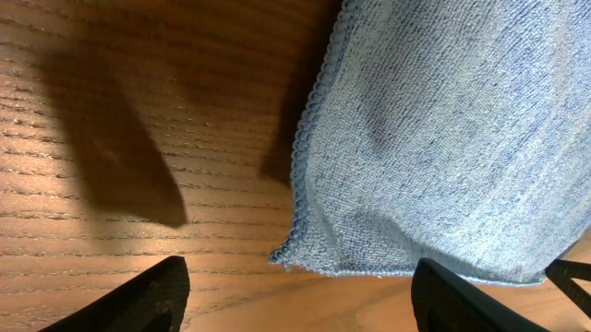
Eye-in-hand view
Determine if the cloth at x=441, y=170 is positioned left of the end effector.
No.
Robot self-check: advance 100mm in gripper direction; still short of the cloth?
No.
